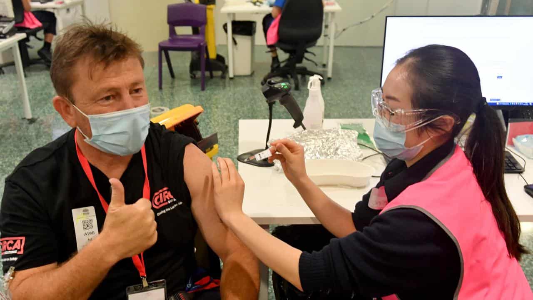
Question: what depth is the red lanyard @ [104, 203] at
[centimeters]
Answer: 150 centimeters

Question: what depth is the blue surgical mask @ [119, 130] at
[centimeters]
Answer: 150 centimeters

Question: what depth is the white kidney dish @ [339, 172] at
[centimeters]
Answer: 177 centimeters

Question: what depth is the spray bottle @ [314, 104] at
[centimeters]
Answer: 202 centimeters

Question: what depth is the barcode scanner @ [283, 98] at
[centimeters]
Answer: 190 centimeters

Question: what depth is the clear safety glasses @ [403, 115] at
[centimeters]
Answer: 143 centimeters

